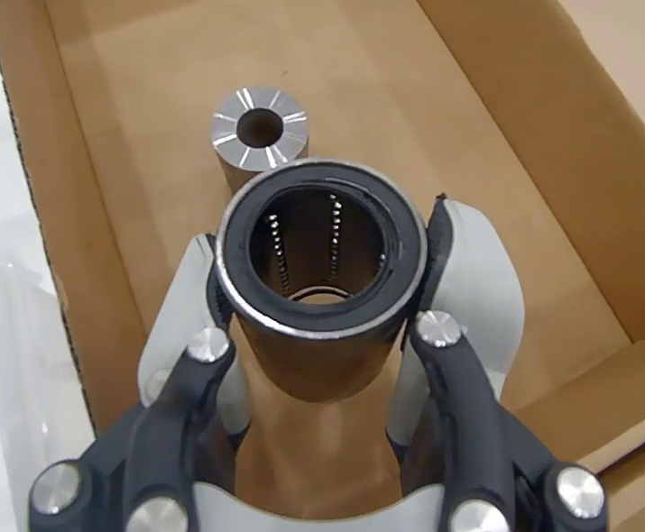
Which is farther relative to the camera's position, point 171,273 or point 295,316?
point 171,273

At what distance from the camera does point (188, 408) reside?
0.08 m

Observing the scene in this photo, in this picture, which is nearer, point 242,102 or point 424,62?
point 242,102

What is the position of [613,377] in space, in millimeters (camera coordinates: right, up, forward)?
(115, -44, 166)

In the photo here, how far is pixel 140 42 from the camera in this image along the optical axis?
227 mm

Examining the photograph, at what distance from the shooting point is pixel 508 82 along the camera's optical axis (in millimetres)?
201

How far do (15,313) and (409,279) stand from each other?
0.596 ft

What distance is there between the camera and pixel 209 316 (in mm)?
98

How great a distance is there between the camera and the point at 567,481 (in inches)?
2.68

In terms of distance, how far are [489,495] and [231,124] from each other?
0.473 ft

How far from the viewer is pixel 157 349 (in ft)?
0.31

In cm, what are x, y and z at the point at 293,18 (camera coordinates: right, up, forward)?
(-1.8, 14.0, 23.3)

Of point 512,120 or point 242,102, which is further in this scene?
point 512,120

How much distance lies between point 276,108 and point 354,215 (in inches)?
2.72

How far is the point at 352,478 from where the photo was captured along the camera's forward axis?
17.6cm

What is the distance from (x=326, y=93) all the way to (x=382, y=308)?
0.522 ft

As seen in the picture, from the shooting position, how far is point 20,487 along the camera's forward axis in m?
0.18
